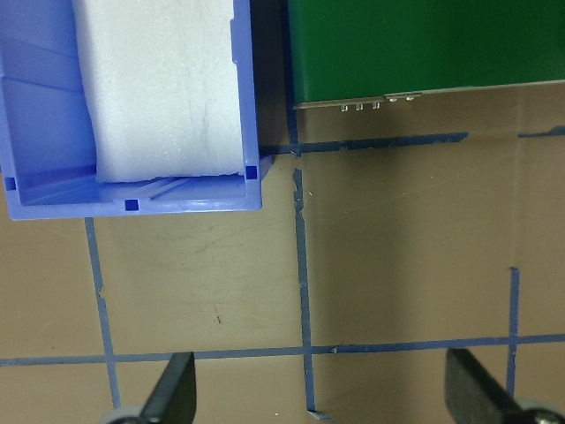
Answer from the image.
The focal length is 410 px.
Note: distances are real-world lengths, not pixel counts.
| point (334, 48) to point (487, 257) straight line | 288 mm |
| point (181, 233) depth | 467 mm |
| point (334, 48) distance from viewpoint | 353 mm |
| range to point (104, 397) | 513 mm |
| d(point (549, 67), point (181, 233)) | 394 mm |
| point (544, 148) distance from lens | 435 mm |
